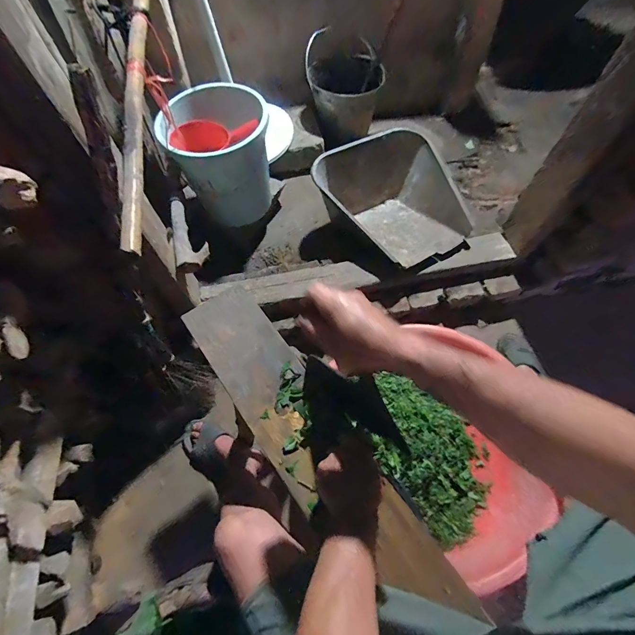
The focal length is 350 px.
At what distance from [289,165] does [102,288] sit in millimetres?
982

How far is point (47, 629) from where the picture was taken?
58.2 centimetres

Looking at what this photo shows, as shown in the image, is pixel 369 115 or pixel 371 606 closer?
pixel 371 606

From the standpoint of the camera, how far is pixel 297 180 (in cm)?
136.9

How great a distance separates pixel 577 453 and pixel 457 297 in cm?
87.8

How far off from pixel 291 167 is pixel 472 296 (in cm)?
88.4

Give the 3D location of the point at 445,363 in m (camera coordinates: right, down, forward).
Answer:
(0.115, 0.042, 0.315)

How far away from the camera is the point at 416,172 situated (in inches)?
51.54

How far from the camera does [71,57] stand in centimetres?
86.5

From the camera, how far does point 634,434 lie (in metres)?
0.274

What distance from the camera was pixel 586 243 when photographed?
94.1cm

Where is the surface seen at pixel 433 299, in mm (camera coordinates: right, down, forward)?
(370, -58, 1113)

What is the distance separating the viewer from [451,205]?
4.215 ft

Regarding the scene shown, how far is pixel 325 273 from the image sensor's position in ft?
3.506

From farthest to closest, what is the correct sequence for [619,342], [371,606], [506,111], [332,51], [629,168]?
[506,111] > [332,51] > [619,342] > [629,168] > [371,606]

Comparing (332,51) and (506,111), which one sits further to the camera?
(506,111)

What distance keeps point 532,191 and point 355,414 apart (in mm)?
933

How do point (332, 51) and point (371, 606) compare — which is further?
point (332, 51)

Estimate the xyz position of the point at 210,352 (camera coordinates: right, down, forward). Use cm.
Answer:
(-20.2, 6.6, 65.0)

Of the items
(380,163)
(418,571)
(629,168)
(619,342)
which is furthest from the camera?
(380,163)

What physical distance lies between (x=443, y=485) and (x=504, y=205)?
1085mm

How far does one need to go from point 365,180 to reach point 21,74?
1.104 meters

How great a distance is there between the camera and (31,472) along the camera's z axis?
2.029 feet
